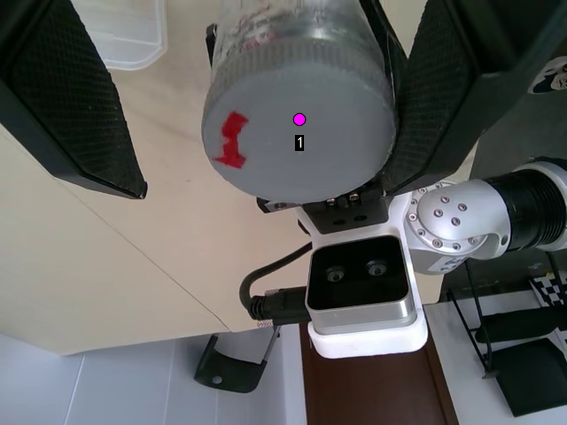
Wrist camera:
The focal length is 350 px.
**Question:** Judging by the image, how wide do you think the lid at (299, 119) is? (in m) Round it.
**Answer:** 0.04 m

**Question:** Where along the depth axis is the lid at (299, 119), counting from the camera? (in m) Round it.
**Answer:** 0.08 m

